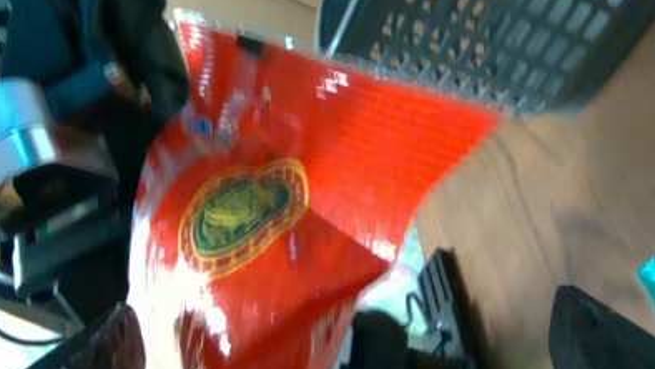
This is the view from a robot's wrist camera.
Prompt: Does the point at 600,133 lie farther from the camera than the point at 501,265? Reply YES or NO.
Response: NO.

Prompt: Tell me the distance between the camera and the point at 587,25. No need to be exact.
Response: ~49 centimetres.

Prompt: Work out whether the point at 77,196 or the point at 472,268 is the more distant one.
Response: The point at 472,268.

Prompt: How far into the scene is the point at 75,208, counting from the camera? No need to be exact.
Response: ~18 centimetres.

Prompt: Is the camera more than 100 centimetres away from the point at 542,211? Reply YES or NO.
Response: NO.

